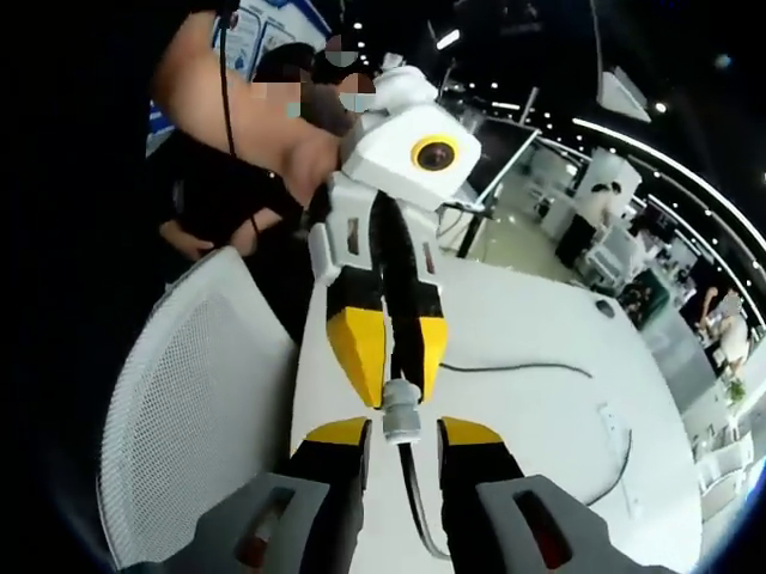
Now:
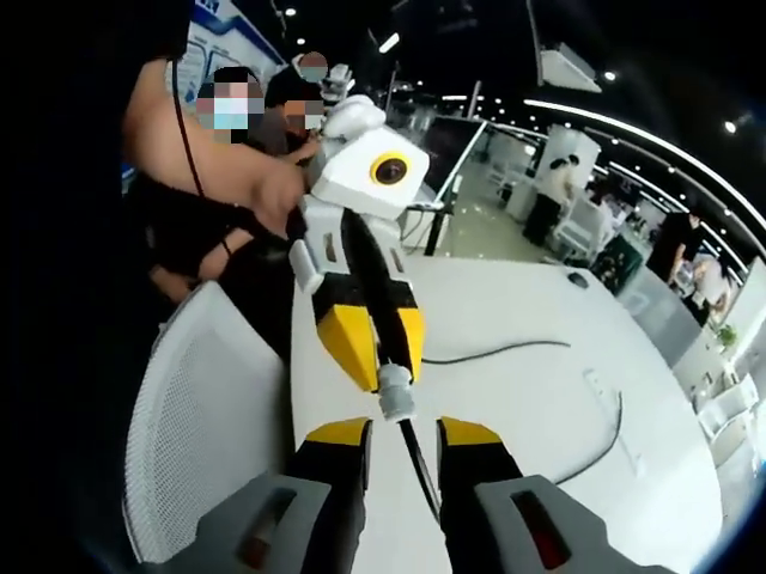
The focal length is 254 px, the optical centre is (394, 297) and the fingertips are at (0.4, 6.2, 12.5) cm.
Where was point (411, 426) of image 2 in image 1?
[410, 451]
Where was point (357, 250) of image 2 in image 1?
[385, 241]
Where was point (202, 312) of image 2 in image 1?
[214, 279]
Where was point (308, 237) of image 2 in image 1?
[330, 220]
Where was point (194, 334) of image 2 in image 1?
[202, 299]
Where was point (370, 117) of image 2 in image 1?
[419, 91]
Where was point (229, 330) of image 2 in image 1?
[241, 302]
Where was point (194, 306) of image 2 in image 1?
[205, 271]
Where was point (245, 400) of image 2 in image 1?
[247, 380]
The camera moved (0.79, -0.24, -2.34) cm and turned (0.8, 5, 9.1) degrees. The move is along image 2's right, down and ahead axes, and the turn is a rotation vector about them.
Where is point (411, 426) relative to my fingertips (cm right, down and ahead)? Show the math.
Same point in image 1: (410, 451)
Lens distortion: too large to triangulate
Depth by eye ≈ 12.5 cm
Right of the camera ≈ 0.9 cm
Down from the camera ≈ 7.0 cm
From the fingertips = (right, down, depth) - fingertips = (0.9, 7.0, 12.5) - (0.4, 6.2, 12.5) = (0.5, 0.8, 0.0) cm
Would the fingertips close on that exact spot? yes
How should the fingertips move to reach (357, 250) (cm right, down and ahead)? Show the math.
Same point in image 1: (385, 241)
Lens distortion: small
With the camera's turn undone = (385, 241) rotated by (-0.8, -5, -9.1) degrees = (354, 248)
Shift in x = 354 - 357 = -3 px, too small to triangulate
Depth by eye ≈ 18.1 cm
Right of the camera = (x - centre x) × depth / focal length = (357 - 394) × 18.1 / 254 = -2.6 cm
Down from the camera = (y - centre y) × depth / focal length = (250 - 297) × 18.1 / 254 = -3.3 cm
From the fingertips = (right, down, depth) - fingertips = (-2.6, -3.3, 18.1) - (0.4, 6.2, 12.5) = (-3.0, -9.5, 5.6) cm
Would the fingertips close on that exact spot? no
